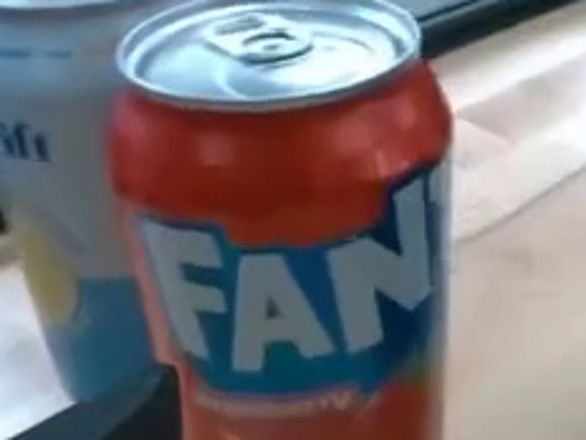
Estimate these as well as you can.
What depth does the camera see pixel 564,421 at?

roughly 224 mm

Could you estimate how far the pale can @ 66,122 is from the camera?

roughly 185 mm

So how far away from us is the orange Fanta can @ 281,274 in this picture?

roughly 139 mm

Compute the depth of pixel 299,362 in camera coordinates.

roughly 149 mm

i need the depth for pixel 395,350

roughly 154 mm

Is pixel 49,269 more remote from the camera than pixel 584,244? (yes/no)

no

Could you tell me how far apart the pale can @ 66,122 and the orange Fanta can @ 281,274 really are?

roughly 73 mm

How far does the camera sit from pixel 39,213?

roughly 199 mm

